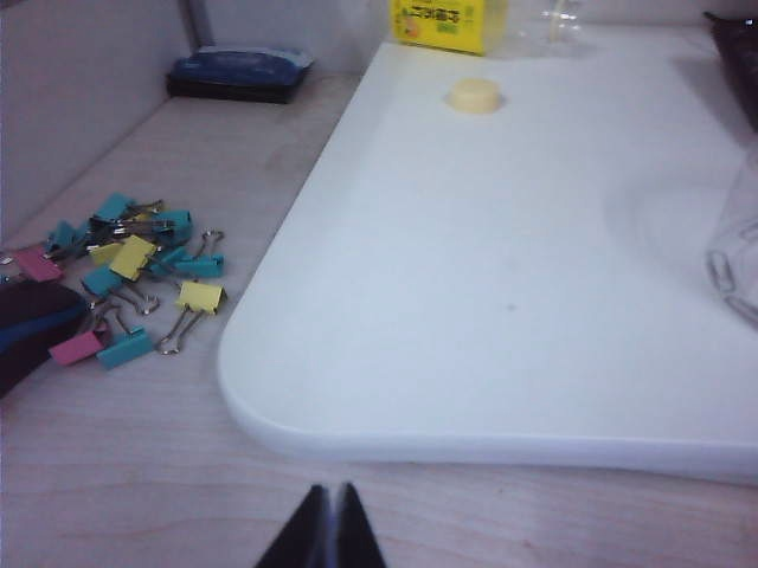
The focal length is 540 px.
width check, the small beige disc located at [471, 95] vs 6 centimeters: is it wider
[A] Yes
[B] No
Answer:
[B] No
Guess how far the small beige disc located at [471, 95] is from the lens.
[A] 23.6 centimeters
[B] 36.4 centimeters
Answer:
[B] 36.4 centimeters
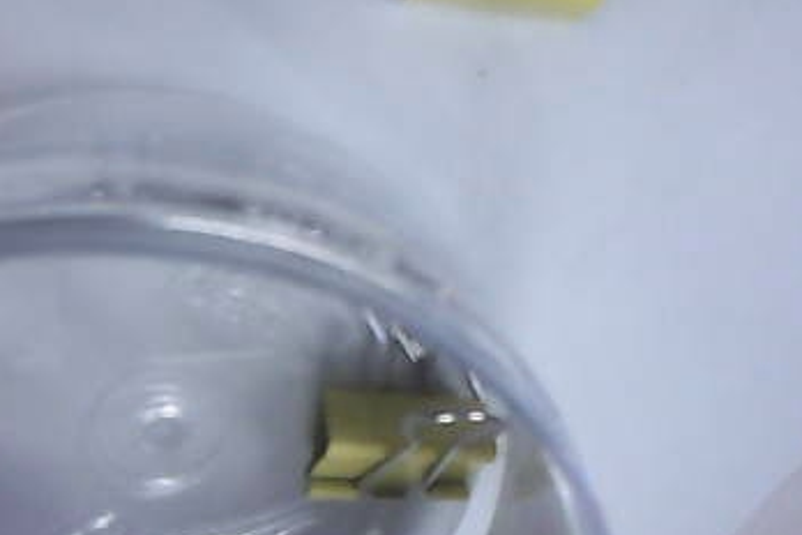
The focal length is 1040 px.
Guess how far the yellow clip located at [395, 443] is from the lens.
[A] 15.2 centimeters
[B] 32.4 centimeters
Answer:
[A] 15.2 centimeters
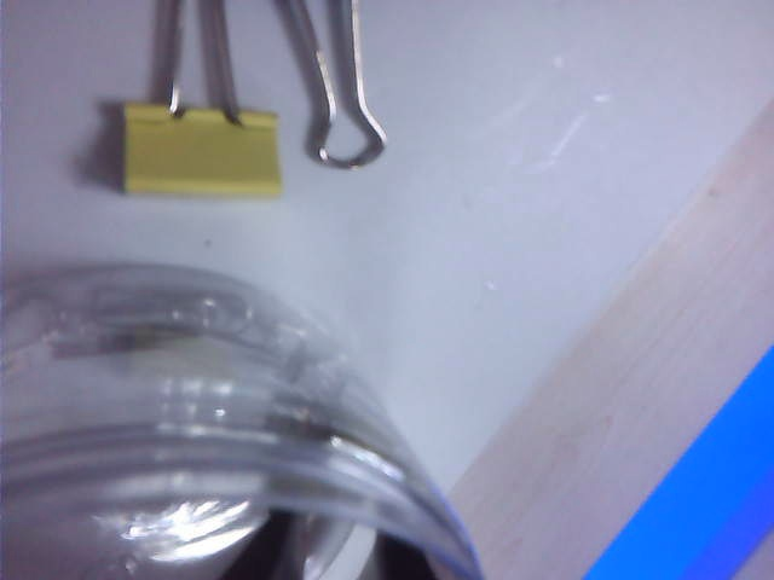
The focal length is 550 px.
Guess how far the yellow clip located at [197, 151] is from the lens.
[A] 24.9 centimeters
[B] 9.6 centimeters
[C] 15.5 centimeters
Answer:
[B] 9.6 centimeters
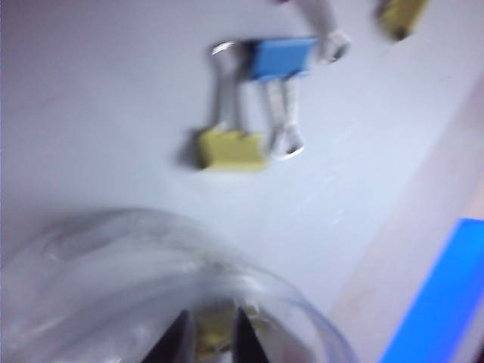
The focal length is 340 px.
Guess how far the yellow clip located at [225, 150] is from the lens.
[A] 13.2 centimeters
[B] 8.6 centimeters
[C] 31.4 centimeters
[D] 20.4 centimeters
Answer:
[A] 13.2 centimeters
